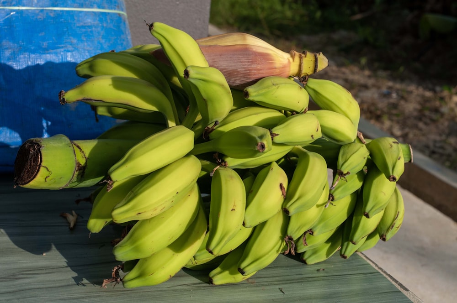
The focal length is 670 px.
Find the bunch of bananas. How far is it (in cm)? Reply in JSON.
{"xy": [223, 159], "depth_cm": 94.7}
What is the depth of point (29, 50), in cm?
126.7
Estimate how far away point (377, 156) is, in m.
1.023
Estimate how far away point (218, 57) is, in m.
0.999
